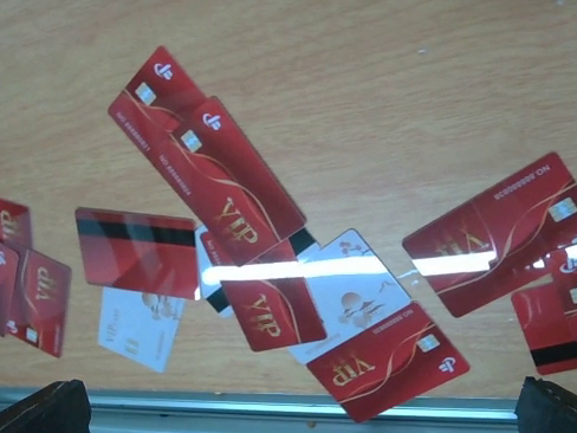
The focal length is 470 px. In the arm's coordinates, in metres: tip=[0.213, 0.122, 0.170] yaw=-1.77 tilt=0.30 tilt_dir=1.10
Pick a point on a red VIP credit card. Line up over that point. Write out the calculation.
Red VIP credit card: pixel (485, 249)
Where the gripper would land: (392, 196)
Offset right in the image ≈ 0.049 m
Offset up in the image ≈ -0.025 m
Image right, in the arm's axes = (cos(yaw), sin(yaw)) = (cos(-1.77), sin(-1.77)) = (-0.198, -0.980)
Image up, in the arm's axes = (-sin(yaw), cos(yaw)) = (0.980, -0.198)
Move = offset right × image right + offset up × image up = 0.049 × (-0.198, -0.980) + (-0.025) × (0.980, -0.198) = (-0.034, -0.043) m
New position = tip + move = (0.213, 0.122) + (-0.034, -0.043) = (0.179, 0.079) m
Distance to move = √((-0.034)² + (-0.043)²) = 0.055 m
Lined up to begin with (within 0.02 m)? 0.055 ≥ 0.02, so no
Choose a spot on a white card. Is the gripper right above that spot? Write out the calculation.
White card: pixel (138, 327)
Where the gripper would land: (392, 196)
Offset right in the image ≈ -0.166 m
Offset up in the image ≈ -0.106 m
Image right, in the arm's axes = (cos(yaw), sin(yaw)) = (cos(-1.77), sin(-1.77)) = (-0.198, -0.980)
Image up, in the arm's axes = (-sin(yaw), cos(yaw)) = (0.980, -0.198)
Move = offset right × image right + offset up × image up = -0.166 × (-0.198, -0.980) + (-0.106) × (0.980, -0.198) = (-0.071, 0.184) m
New position = tip + move = (0.213, 0.122) + (-0.071, 0.184) = (0.142, 0.306) m
Distance to move = √((-0.071)² + 0.184²) = 0.197 m
Lined up (within 0.02 m)? 0.197 ≥ 0.02, so no
